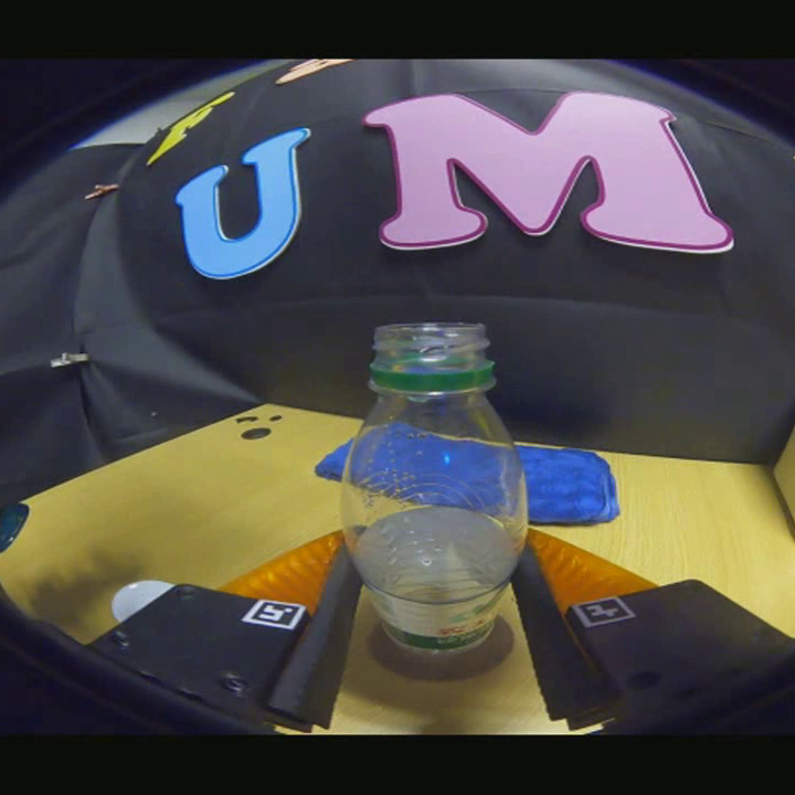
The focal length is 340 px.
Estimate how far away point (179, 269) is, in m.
0.423
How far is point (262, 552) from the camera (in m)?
0.285
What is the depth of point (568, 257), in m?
0.313
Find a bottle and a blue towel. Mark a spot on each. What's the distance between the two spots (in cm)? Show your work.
Bottle: at (434, 476), depth ≈ 9.7 cm
Blue towel: at (571, 489), depth ≈ 32.8 cm
Gap across the image ≈ 15.9 cm
Depth gap = 32.8 - 9.7 = 23.1 cm
Distance = √(gap across the image² + depth gap²) = √(15.9² + 23.1²) = 28.0 cm
